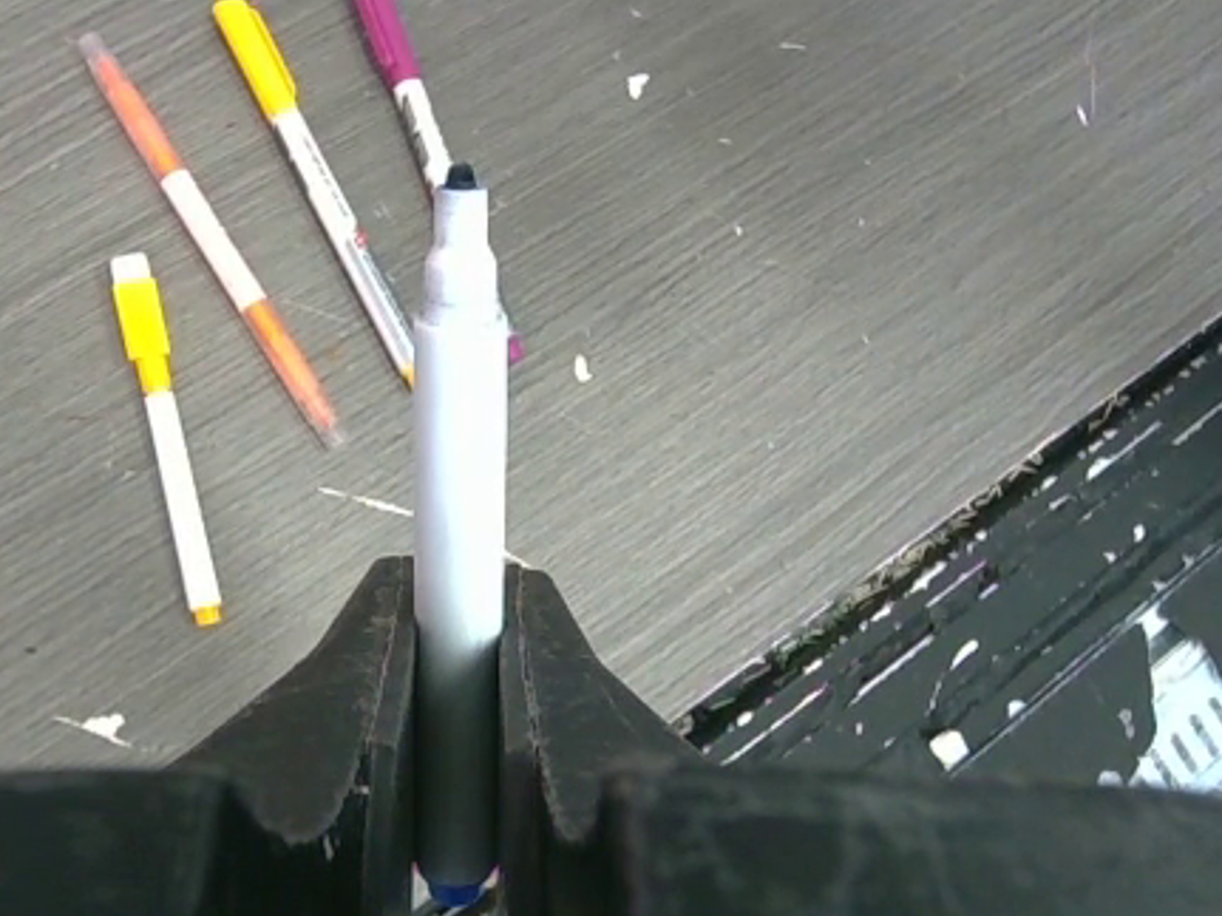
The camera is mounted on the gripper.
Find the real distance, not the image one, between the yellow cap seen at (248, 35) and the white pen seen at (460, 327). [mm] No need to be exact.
293 mm
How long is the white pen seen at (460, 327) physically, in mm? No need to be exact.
76 mm
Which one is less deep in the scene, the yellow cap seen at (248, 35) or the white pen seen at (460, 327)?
the white pen
